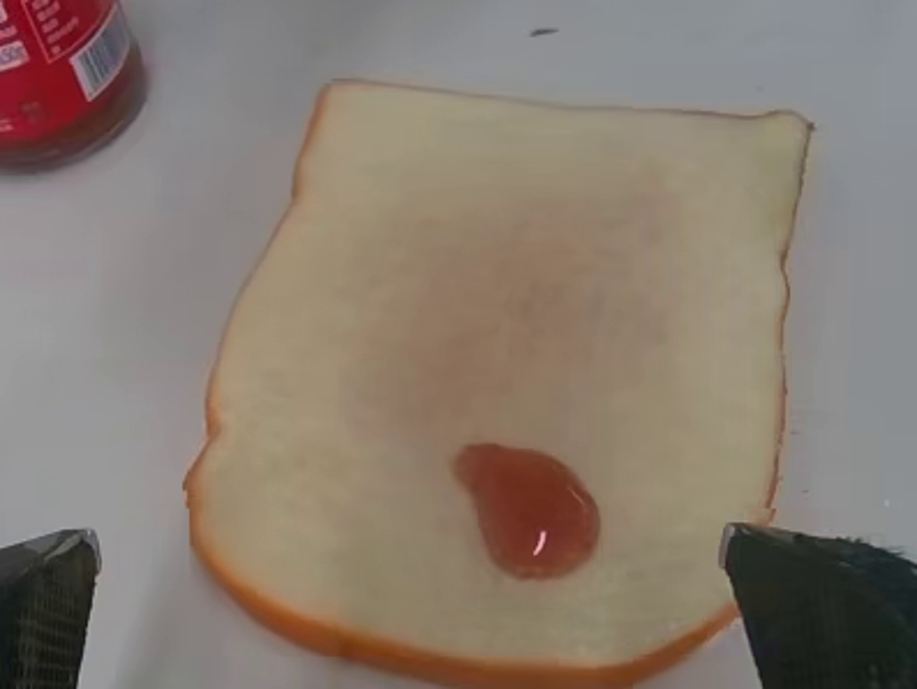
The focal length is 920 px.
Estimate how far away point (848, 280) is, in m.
0.180
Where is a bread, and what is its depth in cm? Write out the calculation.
Position in the image: (569, 334)
Opposite edges: (214, 364), (783, 415)
Size in pixels = √((783 - 214)² + (415 - 364)²) = 571 px
Real size ≈ 10.4 cm
Distance = focal length × real size / size in pixels = 920 × 10.4 / 571 = 16.8 cm
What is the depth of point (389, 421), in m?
0.164
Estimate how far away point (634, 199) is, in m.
0.184
